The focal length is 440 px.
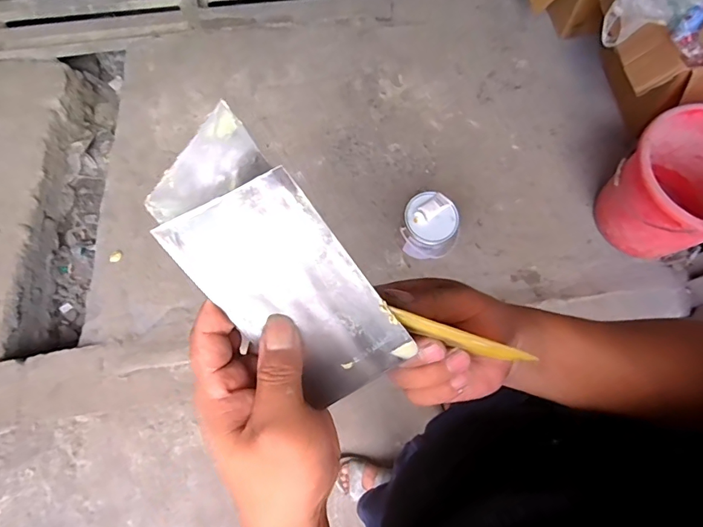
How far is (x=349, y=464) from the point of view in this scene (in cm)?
120.7

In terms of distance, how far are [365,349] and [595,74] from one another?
1.784 metres

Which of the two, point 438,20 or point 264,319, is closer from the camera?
point 264,319

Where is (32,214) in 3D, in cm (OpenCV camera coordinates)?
(-105.2, -16.0, 144.9)

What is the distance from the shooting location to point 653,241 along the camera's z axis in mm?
1315

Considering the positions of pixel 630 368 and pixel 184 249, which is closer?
pixel 184 249

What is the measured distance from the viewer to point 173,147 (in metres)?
1.483

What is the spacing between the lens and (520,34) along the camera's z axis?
1722mm

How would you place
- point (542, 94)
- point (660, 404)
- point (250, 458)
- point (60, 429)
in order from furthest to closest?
point (542, 94), point (60, 429), point (660, 404), point (250, 458)

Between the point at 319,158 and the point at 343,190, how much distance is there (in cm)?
14.1

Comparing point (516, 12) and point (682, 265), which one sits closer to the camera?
point (682, 265)

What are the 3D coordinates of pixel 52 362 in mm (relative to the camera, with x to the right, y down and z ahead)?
(-840, 280, 1238)

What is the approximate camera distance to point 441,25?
1814 mm

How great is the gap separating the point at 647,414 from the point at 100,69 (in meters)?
2.147

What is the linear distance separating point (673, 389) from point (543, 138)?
1.402 m

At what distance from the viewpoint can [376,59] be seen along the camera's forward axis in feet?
5.353

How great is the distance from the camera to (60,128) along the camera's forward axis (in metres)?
1.597

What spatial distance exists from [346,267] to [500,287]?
125.7 cm

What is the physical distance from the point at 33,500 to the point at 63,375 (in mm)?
323

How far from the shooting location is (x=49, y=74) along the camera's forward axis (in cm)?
159.7

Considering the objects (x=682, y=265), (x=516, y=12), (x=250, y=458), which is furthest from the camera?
(x=516, y=12)

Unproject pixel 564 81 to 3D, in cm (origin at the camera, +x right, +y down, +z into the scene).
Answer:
(78.4, -66.9, 162.3)

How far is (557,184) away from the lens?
1488 mm
